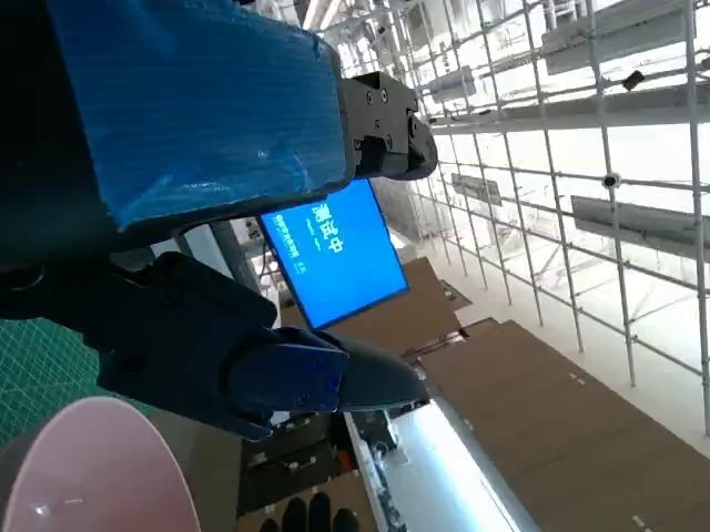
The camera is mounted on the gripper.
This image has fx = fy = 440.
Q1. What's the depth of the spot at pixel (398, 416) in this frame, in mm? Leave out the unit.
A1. 3454

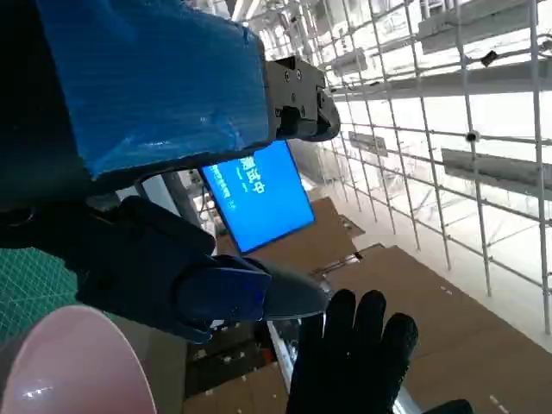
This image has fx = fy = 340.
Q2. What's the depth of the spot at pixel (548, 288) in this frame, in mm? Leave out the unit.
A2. 2632

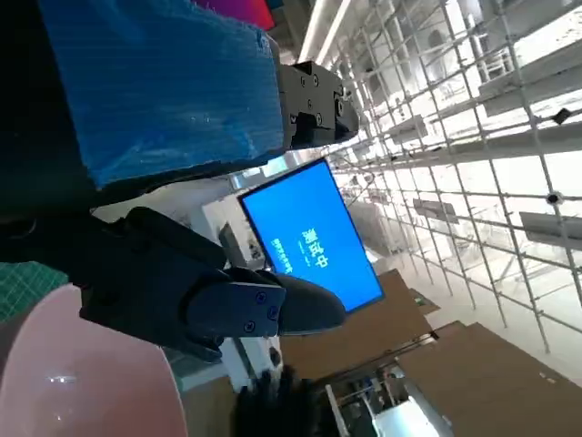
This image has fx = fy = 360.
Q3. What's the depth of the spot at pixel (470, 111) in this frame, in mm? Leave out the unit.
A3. 3371

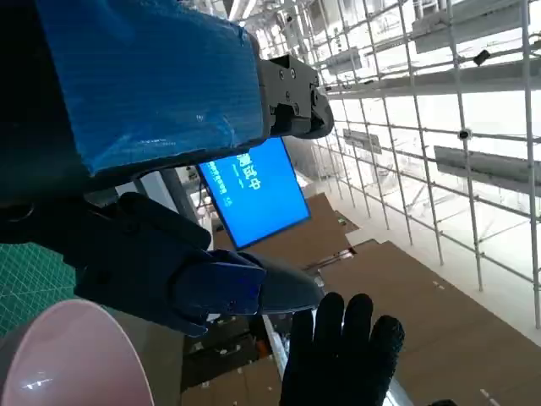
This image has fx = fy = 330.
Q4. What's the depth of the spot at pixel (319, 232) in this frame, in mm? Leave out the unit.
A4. 3915

